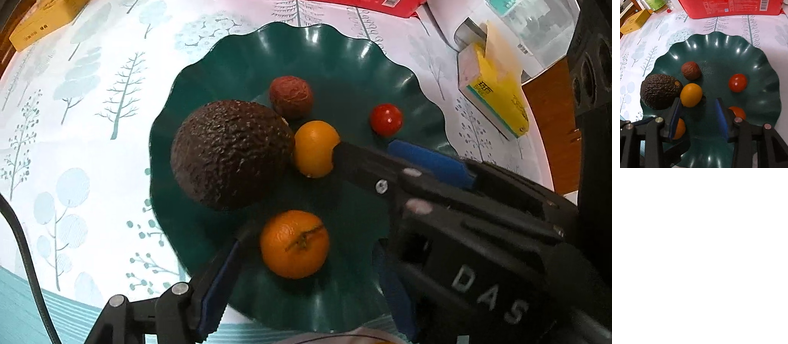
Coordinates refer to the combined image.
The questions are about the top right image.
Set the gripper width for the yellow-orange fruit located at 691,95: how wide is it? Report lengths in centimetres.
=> Approximately 3.1cm
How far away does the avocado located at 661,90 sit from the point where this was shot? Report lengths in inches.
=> Approximately 5.4in
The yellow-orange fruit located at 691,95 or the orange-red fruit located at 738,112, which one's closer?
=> The orange-red fruit
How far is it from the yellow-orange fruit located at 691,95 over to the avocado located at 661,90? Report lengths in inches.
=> Approximately 1.7in
